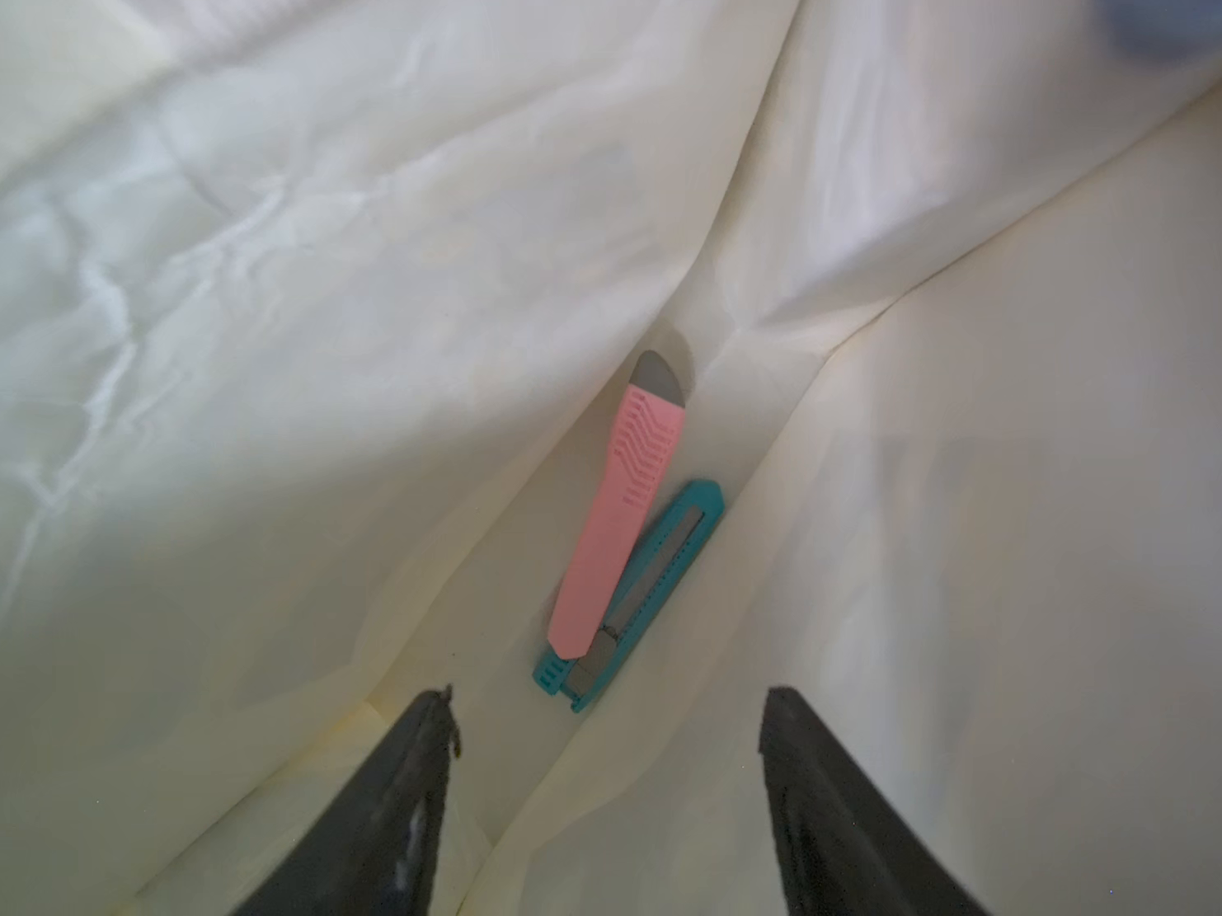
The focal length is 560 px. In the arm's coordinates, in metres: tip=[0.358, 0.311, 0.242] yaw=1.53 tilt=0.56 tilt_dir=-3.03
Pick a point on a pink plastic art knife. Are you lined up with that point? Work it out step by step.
Pink plastic art knife: pixel (617, 519)
Where the gripper would land: (625, 549)
Error right in the image ≈ -0.005 m
Error up in the image ≈ 0.015 m
Image right, in the arm's axes = (cos(yaw), sin(yaw)) = (cos(1.53), sin(1.53)) = (0.041, 0.999)
Image up, in the arm's axes = (-sin(yaw), cos(yaw)) = (-0.999, 0.041)
Move = error right * image right + error up * image up = -0.005 * (0.041, 0.999) + 0.015 * (-0.999, 0.041) = (-0.015, -0.004) m
Target = tip + move = (0.358, 0.311) + (-0.015, -0.004) = (0.343, 0.307) m
Distance to move = sqrt((-0.015)^2 + (-0.004)^2) = 0.016 m
Lined up (within 0.02 m)? 0.016 < 0.02, so yes
